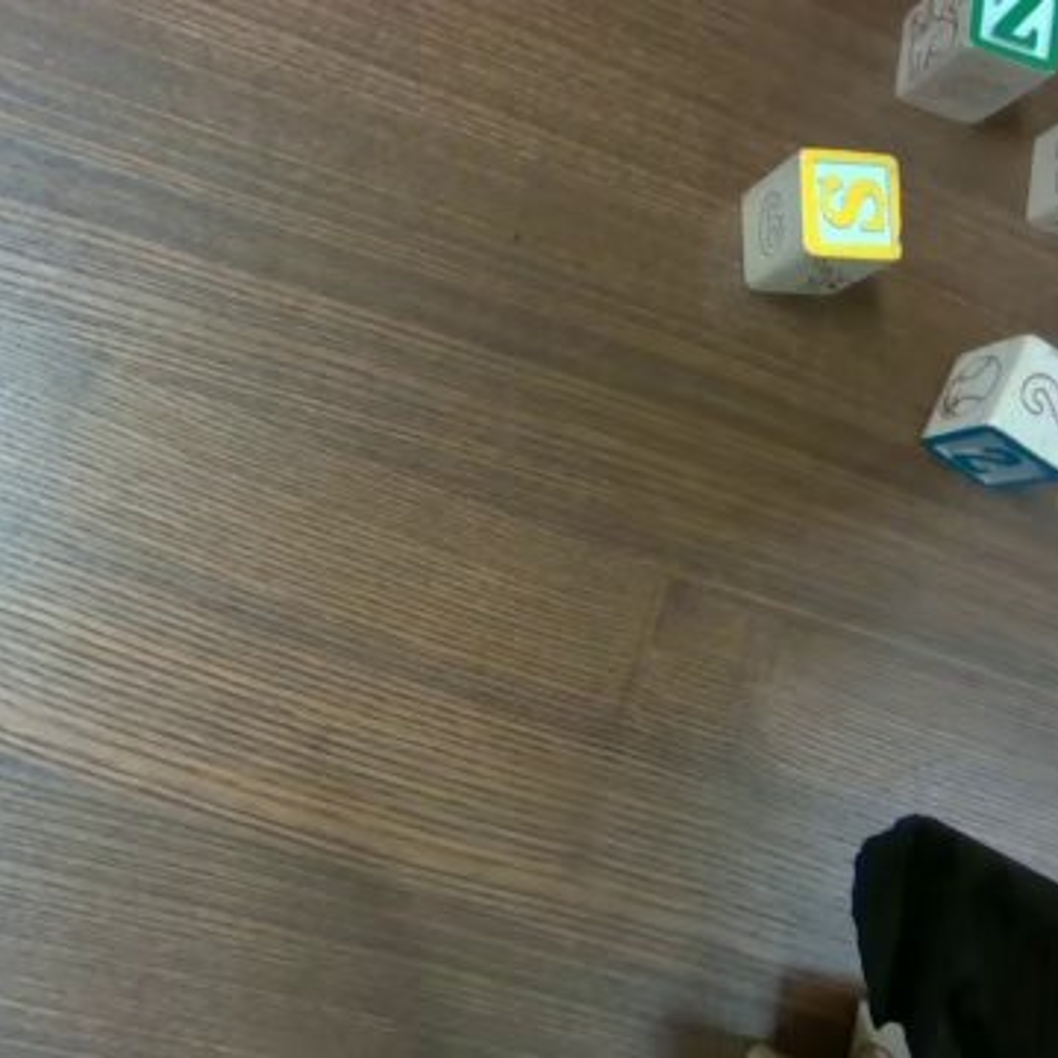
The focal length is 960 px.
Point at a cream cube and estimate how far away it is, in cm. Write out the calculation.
Pixel: (1024, 398)
Edges: (985, 483), (1046, 346)
Size in pixels = √((1046 - 985)² + (483 - 346)²) = 150 px
Actual size ≈ 4.2 cm
Depth = focal length · actual size / size in pixels = 960 · 4.2 / 150 = 26.9 cm
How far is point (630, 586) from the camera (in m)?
0.265
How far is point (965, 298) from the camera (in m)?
0.295
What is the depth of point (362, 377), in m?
0.256
